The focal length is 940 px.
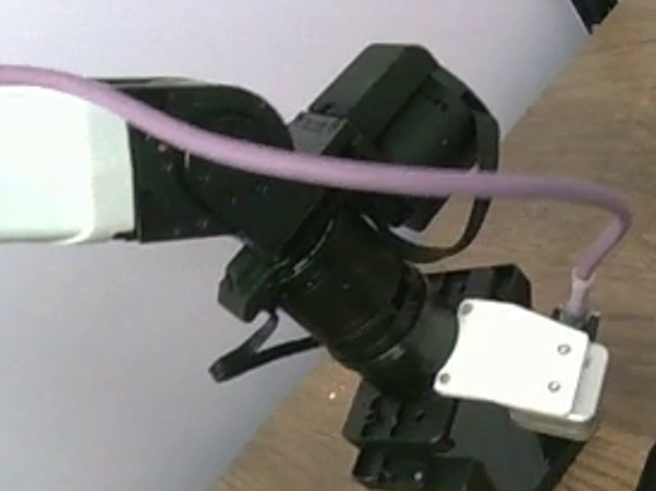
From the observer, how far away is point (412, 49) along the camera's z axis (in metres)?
0.417

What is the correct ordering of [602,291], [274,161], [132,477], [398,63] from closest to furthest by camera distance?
1. [274,161]
2. [398,63]
3. [602,291]
4. [132,477]

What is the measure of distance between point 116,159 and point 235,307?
0.290 ft

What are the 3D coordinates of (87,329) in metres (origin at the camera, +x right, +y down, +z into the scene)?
(-0.180, 0.065, 0.727)

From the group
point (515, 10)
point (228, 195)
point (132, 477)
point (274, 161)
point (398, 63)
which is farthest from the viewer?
point (515, 10)

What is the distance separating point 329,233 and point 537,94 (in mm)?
580

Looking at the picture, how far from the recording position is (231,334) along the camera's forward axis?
2.572ft

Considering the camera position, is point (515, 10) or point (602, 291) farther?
point (515, 10)

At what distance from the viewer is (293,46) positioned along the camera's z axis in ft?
2.594

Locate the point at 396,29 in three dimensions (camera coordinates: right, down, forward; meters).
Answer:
(0.061, -0.184, 0.837)

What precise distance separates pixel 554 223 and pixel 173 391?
0.331 m

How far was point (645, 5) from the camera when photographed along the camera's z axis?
833 millimetres

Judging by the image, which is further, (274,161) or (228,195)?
(228,195)

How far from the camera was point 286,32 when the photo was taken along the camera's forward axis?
78.8 centimetres

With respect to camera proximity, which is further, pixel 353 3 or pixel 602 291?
pixel 353 3

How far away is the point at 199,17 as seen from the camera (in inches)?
29.63

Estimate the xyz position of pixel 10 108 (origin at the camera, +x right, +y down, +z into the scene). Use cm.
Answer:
(-10.6, -4.5, 33.8)

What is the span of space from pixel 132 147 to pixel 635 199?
402 mm

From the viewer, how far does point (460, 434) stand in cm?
44.0

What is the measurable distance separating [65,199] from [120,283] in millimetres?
397

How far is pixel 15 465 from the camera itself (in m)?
0.711

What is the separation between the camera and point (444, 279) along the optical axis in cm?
48.8

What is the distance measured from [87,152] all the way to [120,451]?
0.453 metres
